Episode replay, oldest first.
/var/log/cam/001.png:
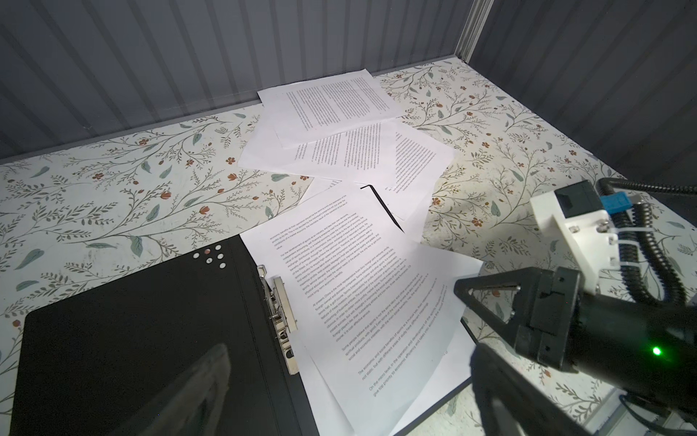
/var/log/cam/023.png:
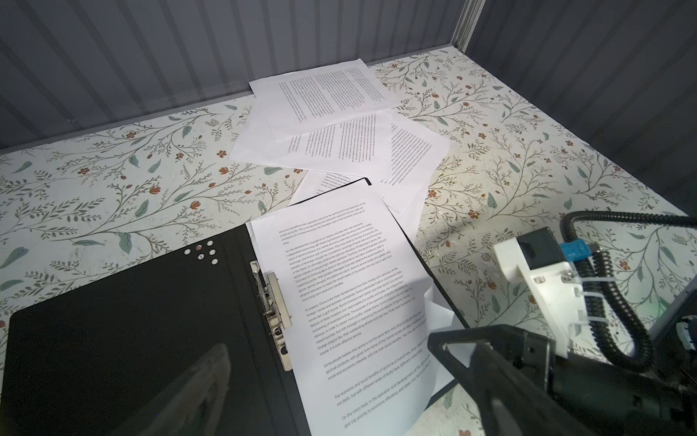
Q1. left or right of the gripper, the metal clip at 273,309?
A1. Left.

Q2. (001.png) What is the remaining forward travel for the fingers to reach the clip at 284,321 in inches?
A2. About 6.3 inches.

